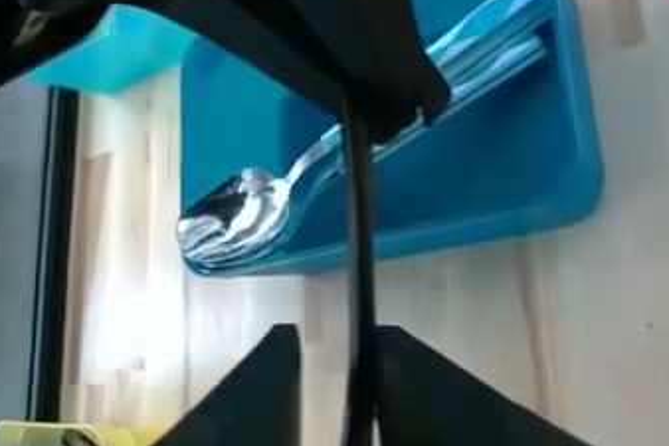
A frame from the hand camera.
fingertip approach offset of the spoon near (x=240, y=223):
0.178 m
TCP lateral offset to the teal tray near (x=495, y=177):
0.085 m to the right
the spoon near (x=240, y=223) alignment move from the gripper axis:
0.028 m to the left, then 0.036 m down
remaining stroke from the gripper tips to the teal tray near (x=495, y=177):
0.179 m
